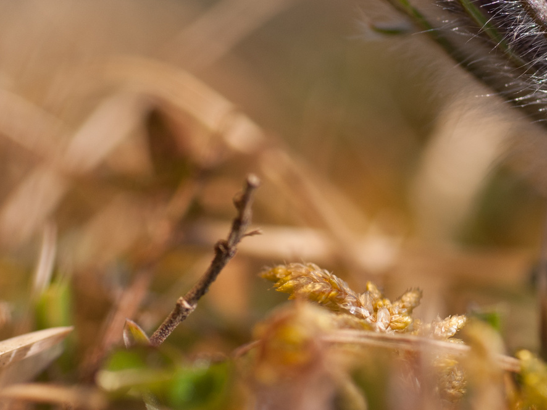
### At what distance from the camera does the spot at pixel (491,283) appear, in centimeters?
11.5cm from the camera.

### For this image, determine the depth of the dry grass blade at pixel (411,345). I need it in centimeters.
Roughly 7.1cm.

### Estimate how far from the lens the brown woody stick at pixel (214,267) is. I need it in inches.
I'd estimate 3.0in.

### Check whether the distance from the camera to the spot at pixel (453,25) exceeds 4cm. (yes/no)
Yes

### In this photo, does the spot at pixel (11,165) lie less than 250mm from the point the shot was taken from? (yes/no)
Yes

